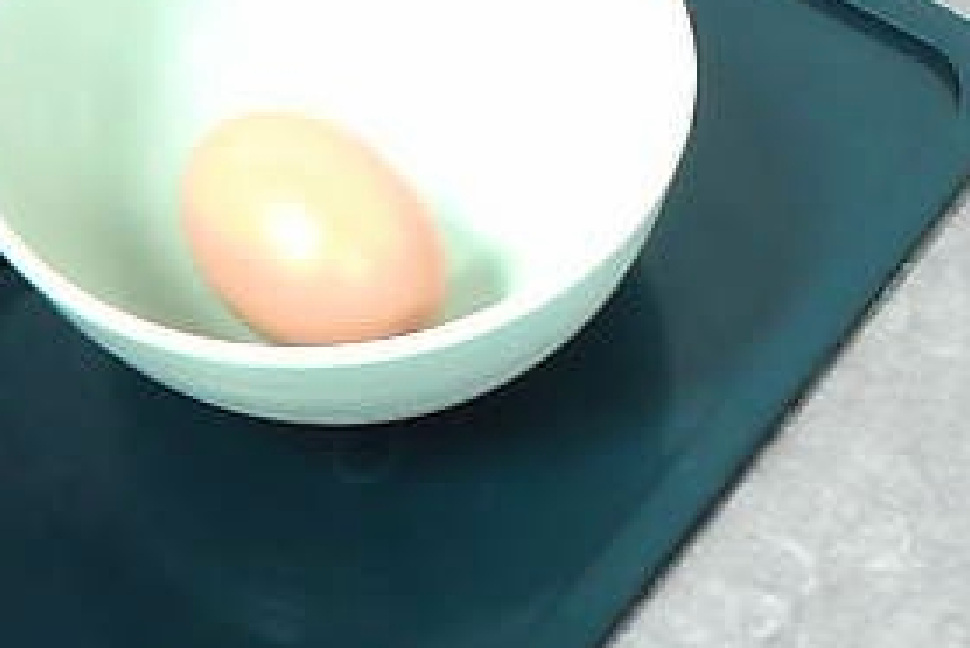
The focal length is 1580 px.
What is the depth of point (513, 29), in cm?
33.1
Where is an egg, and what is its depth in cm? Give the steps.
Pixel: (313, 232)
Edge pixels: (183, 229), (439, 229)
Span in the image = 439 - 183 = 256 px
True span ≈ 4.7 cm
Depth = focal length * true span / span in the image = 1580 * 4.7 / 256 = 29.0 cm
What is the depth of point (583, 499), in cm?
31.5
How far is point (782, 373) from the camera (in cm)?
32.6
